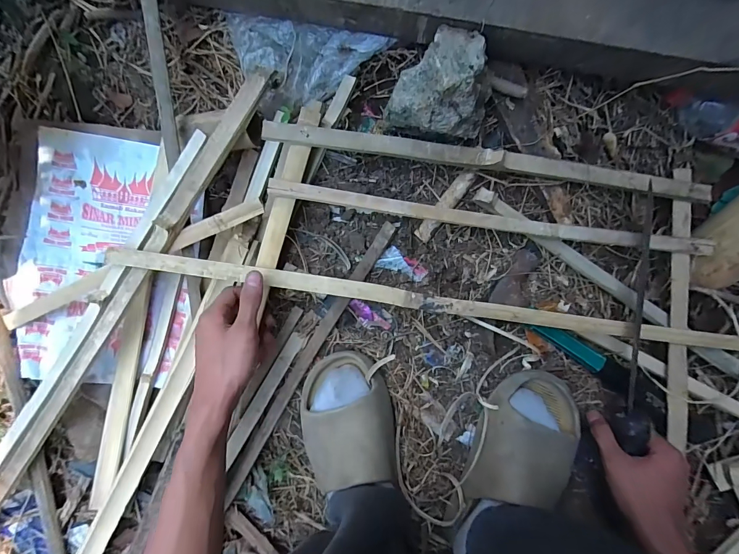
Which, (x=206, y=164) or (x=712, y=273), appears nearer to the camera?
(x=206, y=164)

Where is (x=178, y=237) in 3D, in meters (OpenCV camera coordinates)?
(-0.218, -0.046, 0.416)

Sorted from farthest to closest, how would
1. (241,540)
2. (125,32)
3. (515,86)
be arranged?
(241,540), (125,32), (515,86)

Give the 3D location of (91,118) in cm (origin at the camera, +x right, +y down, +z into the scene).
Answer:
(-36.9, -21.1, 48.3)

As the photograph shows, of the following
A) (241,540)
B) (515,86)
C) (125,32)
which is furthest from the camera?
(241,540)

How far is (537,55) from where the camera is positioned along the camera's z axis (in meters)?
0.38

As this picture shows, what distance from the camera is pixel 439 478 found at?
474mm

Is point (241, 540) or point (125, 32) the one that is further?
point (241, 540)

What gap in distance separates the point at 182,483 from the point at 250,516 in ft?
0.92

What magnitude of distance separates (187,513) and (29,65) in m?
0.58

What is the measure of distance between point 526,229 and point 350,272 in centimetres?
21.3

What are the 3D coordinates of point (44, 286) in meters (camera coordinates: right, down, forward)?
(-0.412, 0.012, 0.462)

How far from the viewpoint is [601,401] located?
463 millimetres

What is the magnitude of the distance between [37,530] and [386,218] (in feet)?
2.05

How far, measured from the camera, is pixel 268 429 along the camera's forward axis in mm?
488

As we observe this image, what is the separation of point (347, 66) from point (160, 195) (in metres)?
0.26

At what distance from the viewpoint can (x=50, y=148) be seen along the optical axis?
0.45 meters

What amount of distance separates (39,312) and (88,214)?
0.13 meters

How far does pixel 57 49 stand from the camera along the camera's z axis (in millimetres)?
460

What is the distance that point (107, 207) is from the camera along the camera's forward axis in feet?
1.52

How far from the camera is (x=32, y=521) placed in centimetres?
48.4

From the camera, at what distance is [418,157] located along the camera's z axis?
0.41m
